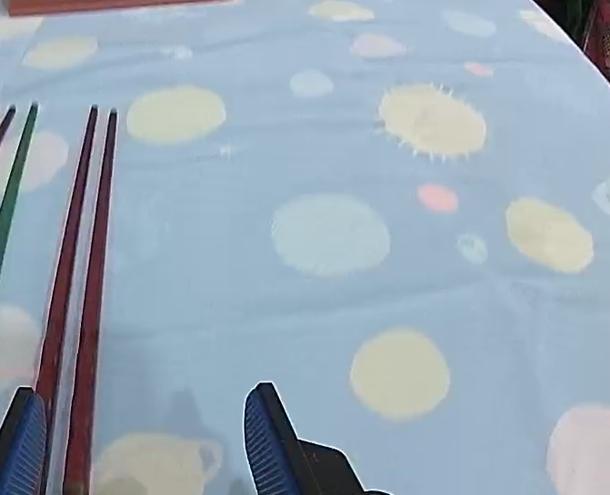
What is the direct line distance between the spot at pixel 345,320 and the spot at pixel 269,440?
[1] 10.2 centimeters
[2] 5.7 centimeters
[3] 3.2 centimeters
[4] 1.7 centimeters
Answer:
1
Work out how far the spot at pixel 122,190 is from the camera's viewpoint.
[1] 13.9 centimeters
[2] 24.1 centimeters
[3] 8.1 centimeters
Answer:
2
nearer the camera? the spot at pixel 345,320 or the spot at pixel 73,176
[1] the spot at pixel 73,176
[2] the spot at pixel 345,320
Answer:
2
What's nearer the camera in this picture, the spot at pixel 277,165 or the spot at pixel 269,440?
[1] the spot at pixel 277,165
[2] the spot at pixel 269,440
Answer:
2
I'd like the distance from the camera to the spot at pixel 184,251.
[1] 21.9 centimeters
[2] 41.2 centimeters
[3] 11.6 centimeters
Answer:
1
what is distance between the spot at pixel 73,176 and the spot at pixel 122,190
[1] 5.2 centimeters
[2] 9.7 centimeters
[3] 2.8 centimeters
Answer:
3
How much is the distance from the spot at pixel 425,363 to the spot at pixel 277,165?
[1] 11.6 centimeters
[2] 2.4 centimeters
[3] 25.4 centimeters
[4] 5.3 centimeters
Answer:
1
